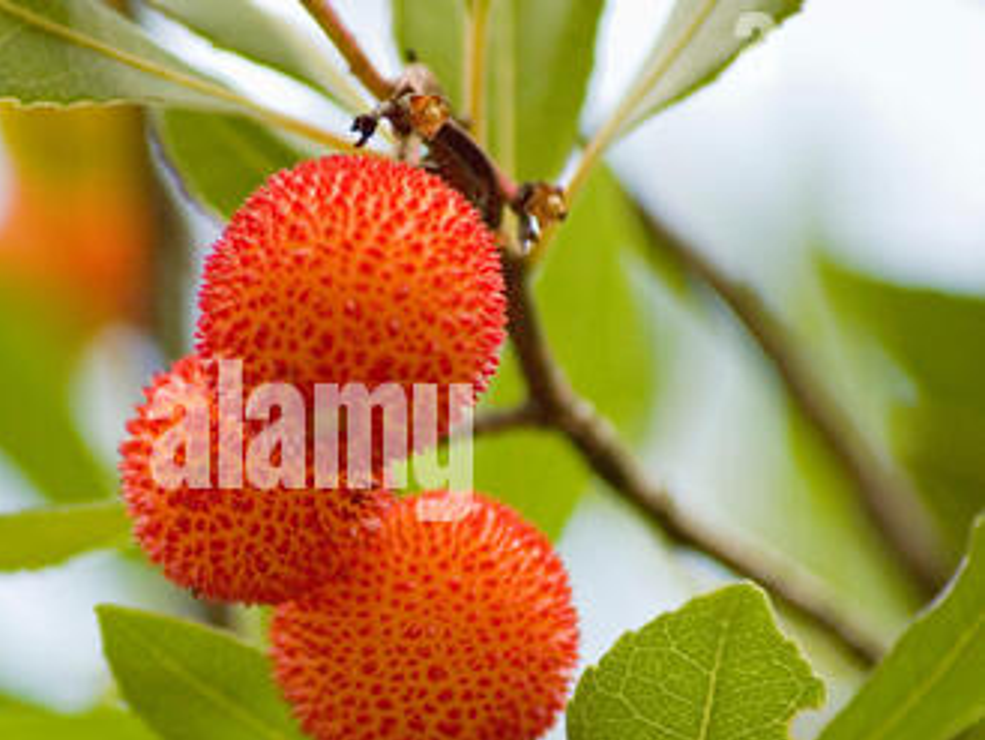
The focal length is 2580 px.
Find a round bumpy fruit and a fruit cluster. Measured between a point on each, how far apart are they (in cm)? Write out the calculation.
Round bumpy fruit: pixel (357, 283), depth ≈ 16.1 cm
Fruit cluster: pixel (354, 558), depth ≈ 17.6 cm
Gap in the image plane ≈ 1.8 cm
Depth gap = 17.6 − 16.1 = 1.5 cm
Distance = √(gap in the image plane² + depth gap²) = √(1.8² + 1.5²) = 2.3 cm
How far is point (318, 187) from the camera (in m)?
0.165
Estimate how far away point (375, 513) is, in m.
0.175
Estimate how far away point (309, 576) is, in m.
0.173
